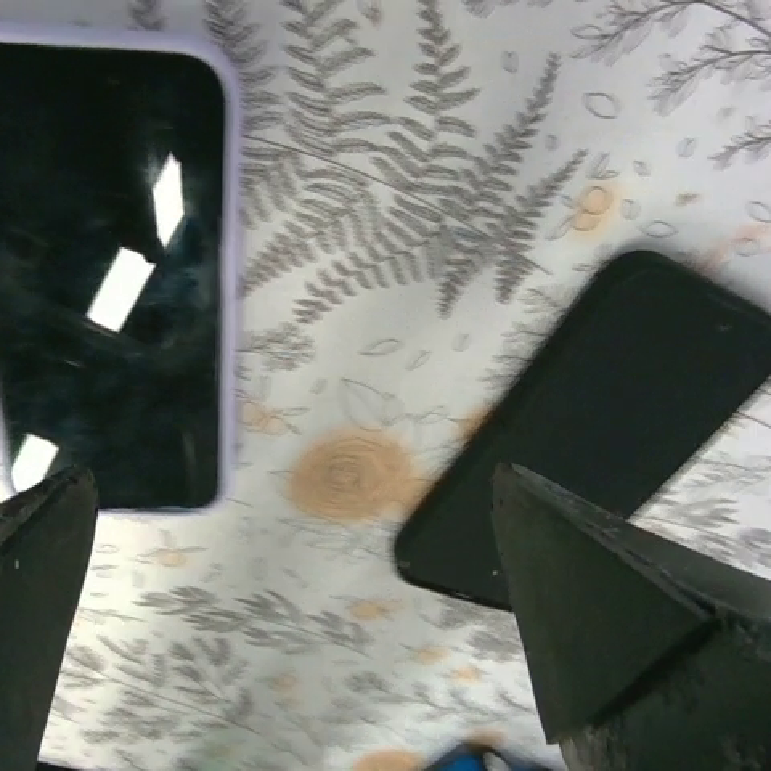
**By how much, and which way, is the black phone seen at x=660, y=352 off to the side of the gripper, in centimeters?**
11.8 centimeters to the right

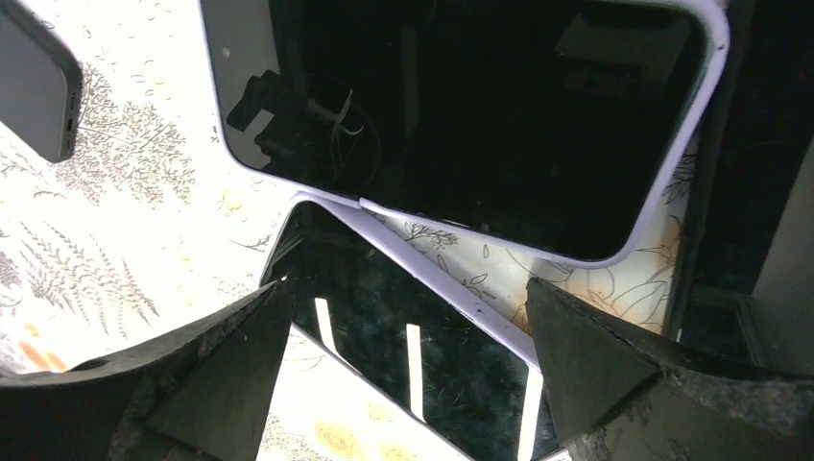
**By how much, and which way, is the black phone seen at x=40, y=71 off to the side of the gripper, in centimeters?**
17.0 centimeters to the left

